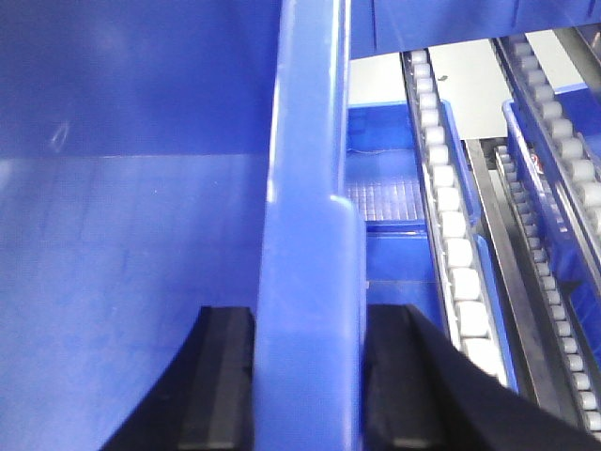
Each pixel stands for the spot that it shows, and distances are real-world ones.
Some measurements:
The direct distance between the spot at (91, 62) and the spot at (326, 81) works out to 0.169 meters.
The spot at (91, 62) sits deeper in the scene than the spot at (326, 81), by 0.117 meters.
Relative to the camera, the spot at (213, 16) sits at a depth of 0.212 meters.
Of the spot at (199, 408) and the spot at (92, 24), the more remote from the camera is the spot at (92, 24).
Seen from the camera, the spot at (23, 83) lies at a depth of 0.250 meters.
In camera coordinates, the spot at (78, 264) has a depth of 0.294 meters.
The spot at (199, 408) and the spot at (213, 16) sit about 0.183 meters from each other.
